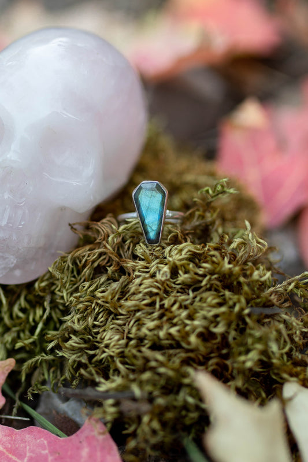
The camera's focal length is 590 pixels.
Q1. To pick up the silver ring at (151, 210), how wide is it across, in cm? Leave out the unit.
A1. 2.0

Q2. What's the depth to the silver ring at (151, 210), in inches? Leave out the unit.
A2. 7.3

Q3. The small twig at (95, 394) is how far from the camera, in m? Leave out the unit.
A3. 0.156

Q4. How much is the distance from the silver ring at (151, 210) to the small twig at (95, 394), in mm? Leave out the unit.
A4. 59

